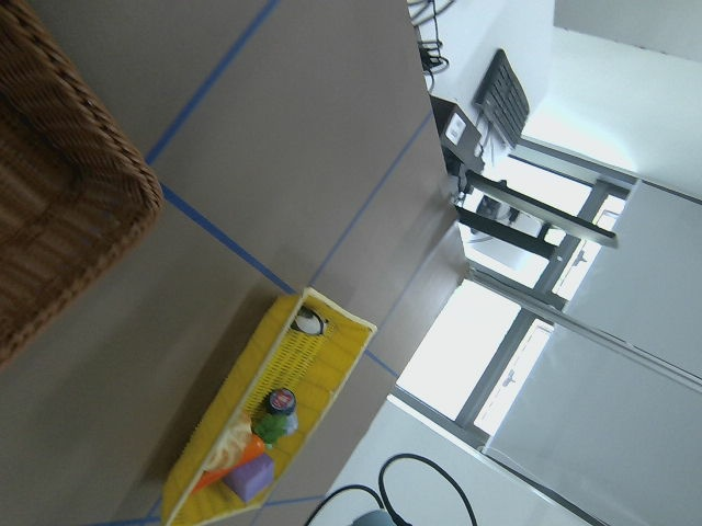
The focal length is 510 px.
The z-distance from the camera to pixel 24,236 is 395 millimetres.
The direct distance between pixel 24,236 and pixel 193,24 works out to 227 millimetres.
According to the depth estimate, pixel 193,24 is 447 millimetres from the camera.
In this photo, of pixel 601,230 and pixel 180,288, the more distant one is pixel 601,230.
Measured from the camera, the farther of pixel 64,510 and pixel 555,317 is pixel 555,317.
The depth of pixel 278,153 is 614 millimetres.
